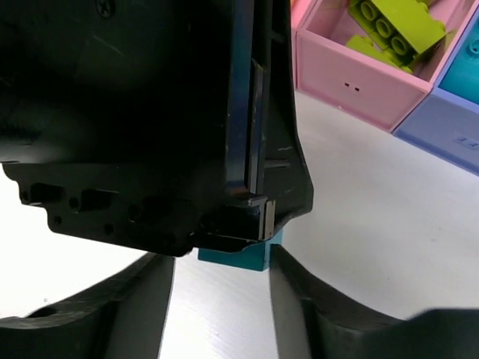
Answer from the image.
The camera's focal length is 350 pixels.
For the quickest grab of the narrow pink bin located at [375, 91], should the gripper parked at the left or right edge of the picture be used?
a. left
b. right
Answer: b
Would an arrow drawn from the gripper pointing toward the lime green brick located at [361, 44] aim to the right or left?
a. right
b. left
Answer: a
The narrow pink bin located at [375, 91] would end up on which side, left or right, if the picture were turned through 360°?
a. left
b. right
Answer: b
